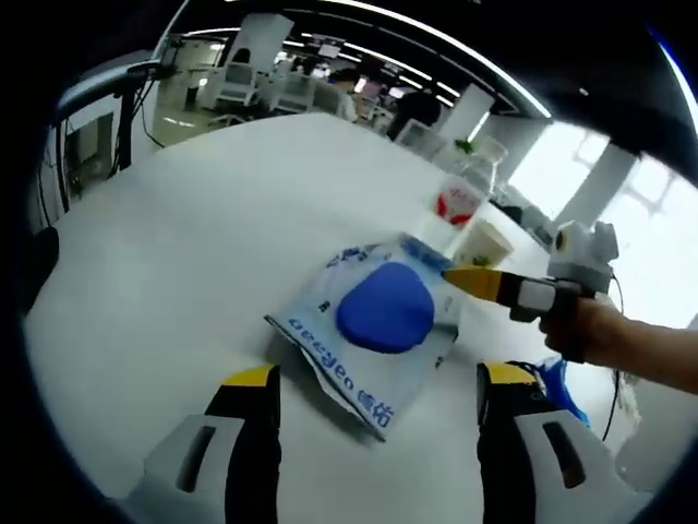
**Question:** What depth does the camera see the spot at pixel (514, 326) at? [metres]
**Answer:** 0.297 m.

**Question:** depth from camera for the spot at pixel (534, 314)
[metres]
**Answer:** 0.167 m.

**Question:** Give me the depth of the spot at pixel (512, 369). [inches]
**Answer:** 3.5 in.

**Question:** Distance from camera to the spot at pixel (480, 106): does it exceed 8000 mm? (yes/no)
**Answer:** No.

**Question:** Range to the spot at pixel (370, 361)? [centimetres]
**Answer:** 15.9 cm.

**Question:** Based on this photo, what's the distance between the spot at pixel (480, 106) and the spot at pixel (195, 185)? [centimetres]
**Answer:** 597.6 cm.

